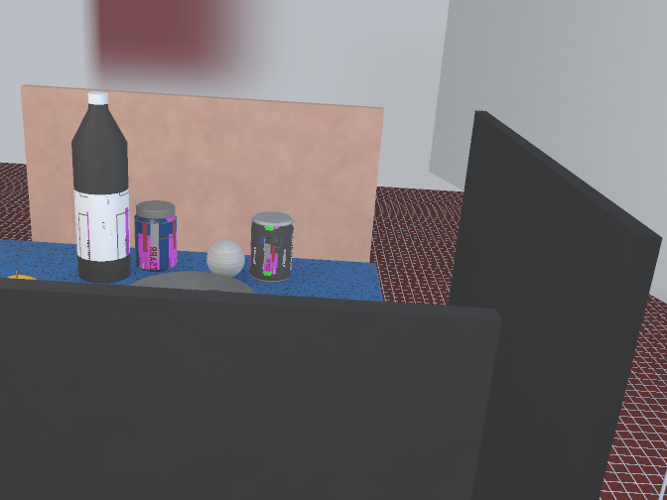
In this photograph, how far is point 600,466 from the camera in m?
0.71

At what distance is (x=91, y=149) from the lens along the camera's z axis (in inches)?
43.72

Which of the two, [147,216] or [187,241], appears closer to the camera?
[147,216]

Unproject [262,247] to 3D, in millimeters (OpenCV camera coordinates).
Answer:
(-123, -4, 1222)

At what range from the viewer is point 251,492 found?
579 millimetres

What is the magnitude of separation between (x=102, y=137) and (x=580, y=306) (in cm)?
75.8

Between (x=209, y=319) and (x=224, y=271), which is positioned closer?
(x=209, y=319)

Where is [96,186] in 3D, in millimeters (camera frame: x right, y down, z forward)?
(-381, -103, 1131)

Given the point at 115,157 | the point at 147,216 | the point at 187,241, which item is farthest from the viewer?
the point at 187,241

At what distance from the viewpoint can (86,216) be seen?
45.28 inches

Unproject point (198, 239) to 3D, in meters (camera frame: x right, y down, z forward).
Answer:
(-0.307, -0.024, 1.601)

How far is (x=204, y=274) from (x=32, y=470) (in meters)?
0.65

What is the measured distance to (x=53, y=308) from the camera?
0.52 m

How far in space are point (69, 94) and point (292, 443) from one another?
1.17 m

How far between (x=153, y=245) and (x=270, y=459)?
0.73m

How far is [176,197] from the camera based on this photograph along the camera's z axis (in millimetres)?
1567

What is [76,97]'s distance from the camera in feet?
4.88

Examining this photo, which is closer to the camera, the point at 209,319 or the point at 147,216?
the point at 209,319

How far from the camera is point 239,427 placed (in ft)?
1.83

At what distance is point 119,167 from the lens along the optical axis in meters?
1.14

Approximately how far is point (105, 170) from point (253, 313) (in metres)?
0.70

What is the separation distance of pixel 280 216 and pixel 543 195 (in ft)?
1.64

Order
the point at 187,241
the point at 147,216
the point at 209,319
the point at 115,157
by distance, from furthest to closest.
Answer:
the point at 187,241
the point at 147,216
the point at 115,157
the point at 209,319
